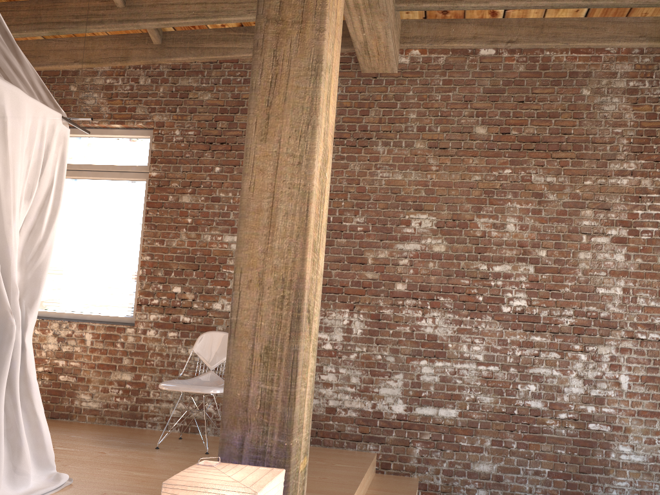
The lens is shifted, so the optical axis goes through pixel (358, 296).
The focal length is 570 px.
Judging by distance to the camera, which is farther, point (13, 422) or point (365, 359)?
point (365, 359)

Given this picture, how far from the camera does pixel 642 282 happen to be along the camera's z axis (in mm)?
4419

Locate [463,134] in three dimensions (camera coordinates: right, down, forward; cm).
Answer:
(86, -134, 470)

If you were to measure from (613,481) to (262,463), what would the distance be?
3.34 metres

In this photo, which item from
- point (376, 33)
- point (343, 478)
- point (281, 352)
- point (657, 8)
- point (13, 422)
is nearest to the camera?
point (281, 352)

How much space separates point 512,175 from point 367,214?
122 centimetres

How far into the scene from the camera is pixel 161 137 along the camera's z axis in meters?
5.09

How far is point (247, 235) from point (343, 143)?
2.91 meters

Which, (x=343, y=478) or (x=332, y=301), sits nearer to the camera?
(x=343, y=478)

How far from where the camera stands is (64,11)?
459 cm

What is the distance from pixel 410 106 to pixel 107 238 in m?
2.96

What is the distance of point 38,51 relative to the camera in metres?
5.27

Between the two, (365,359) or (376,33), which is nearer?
(376,33)

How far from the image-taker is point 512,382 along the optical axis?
4.52 meters

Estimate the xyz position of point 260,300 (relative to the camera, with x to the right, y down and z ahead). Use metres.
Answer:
(-0.37, 0.01, 2.13)

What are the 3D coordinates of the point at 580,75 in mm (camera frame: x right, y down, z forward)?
(1787, -1785, 4593)

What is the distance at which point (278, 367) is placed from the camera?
2108 mm

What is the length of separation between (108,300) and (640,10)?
199 inches

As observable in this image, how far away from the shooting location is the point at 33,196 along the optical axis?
3.08m

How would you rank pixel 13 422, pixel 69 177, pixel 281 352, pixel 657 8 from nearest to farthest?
pixel 281 352, pixel 13 422, pixel 657 8, pixel 69 177

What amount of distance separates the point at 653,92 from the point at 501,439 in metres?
2.99

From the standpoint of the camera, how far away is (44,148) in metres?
3.10

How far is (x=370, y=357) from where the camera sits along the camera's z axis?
15.4ft
